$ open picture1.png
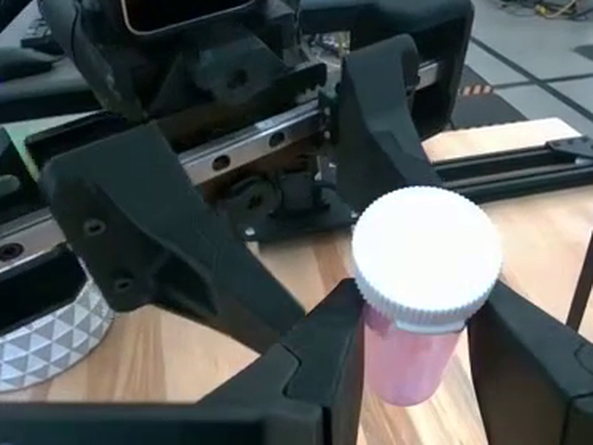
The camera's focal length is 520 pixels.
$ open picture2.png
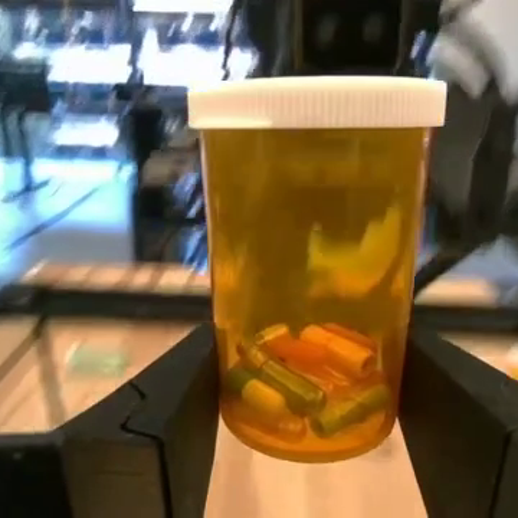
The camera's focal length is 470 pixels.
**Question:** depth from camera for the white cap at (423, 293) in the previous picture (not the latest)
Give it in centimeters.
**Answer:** Looks like 8.7 cm.

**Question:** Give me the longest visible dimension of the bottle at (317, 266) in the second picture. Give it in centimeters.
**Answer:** 7.0 cm.

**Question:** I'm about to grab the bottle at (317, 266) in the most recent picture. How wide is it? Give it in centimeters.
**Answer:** Something like 3.9 cm.

